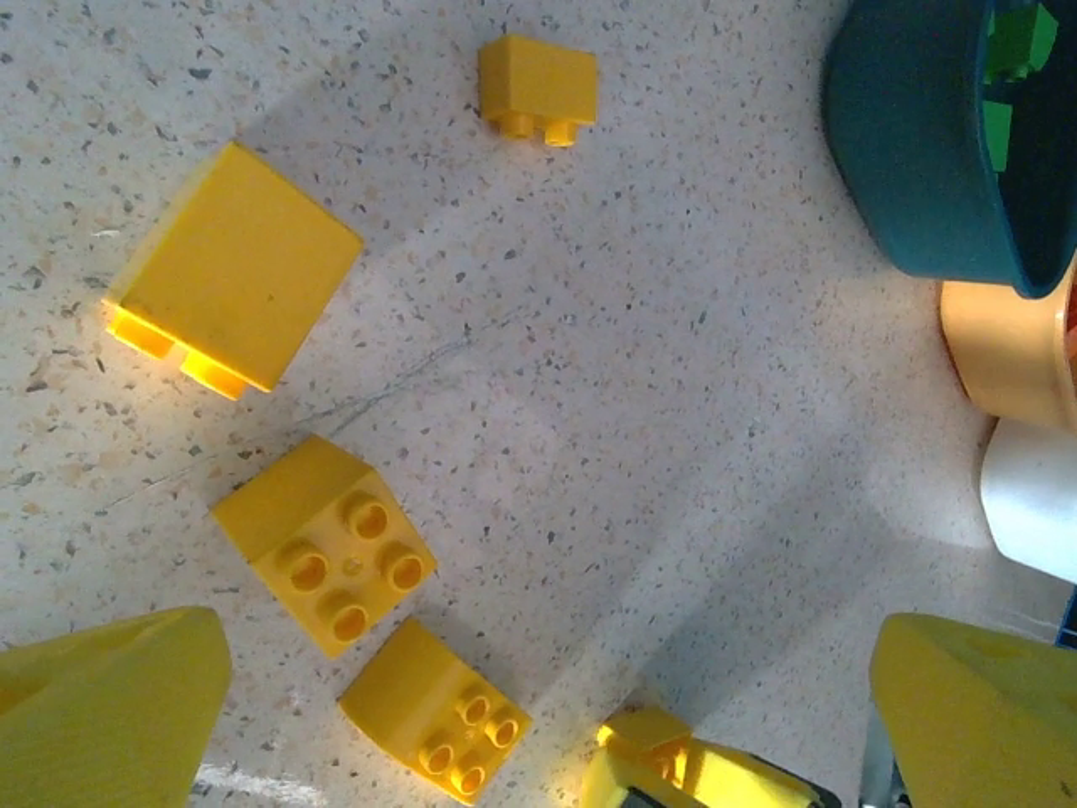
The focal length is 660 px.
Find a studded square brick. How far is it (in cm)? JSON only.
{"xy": [323, 542], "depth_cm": 13.7}
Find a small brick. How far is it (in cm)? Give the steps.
Location: (537, 85)
Edges: (480, 90), (596, 90)
Apparent span = 596 − 480 = 116 px
Actual span ≈ 3.4 cm
Distance from the camera = focal length × actual span / apparent span = 660 × 3.4 / 116 = 19.3 cm
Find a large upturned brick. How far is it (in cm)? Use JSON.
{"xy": [234, 270], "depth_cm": 12.5}
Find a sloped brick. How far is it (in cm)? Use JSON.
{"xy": [436, 707], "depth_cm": 18.6}
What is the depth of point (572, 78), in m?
0.185
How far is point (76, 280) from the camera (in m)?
0.136
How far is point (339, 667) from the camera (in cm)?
18.6
